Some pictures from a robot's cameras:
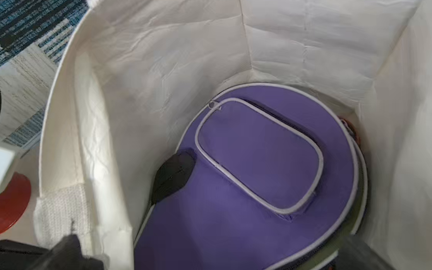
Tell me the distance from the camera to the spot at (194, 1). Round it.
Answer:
about 22 cm
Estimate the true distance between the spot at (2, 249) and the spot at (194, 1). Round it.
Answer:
about 23 cm
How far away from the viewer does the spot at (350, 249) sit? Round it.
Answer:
about 9 cm
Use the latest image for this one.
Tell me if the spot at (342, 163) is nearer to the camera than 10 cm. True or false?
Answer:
false
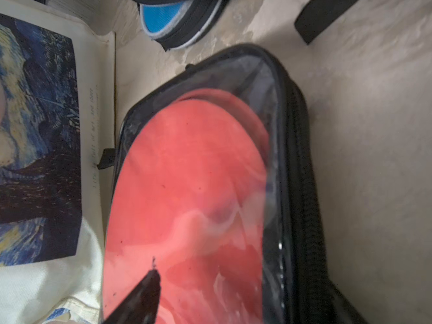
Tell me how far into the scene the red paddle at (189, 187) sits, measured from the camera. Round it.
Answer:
about 12 cm
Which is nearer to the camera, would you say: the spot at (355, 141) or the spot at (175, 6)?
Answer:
the spot at (355, 141)
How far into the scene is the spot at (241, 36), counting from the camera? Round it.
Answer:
about 15 cm
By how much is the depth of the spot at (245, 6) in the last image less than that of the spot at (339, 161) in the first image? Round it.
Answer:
12 cm
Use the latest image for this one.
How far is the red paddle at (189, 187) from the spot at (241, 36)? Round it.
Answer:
about 10 cm
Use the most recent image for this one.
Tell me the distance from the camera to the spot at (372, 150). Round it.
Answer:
about 8 cm
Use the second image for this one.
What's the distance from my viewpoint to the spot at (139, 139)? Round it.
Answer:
about 17 cm
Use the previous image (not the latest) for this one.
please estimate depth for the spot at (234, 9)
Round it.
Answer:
about 26 cm
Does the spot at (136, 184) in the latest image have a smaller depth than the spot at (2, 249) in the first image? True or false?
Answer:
true
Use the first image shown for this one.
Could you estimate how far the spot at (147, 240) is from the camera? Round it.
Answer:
about 31 cm
